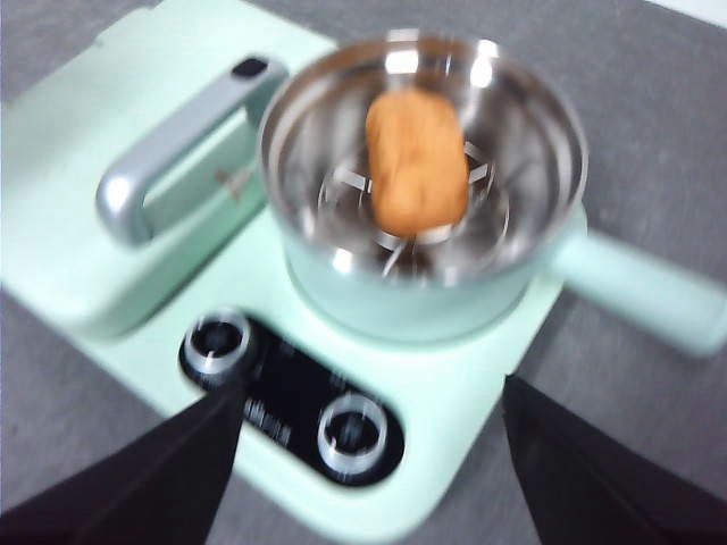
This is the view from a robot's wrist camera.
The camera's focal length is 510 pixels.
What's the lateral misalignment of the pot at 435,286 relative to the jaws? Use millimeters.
26 millimeters right
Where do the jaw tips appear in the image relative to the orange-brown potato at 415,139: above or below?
Below
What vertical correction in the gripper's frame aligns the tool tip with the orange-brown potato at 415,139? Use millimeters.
42 millimeters up
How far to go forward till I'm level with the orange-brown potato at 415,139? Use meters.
0.153 meters
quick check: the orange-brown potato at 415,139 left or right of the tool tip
Right
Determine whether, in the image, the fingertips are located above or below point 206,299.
Below
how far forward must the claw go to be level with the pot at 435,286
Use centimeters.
9.5 centimeters
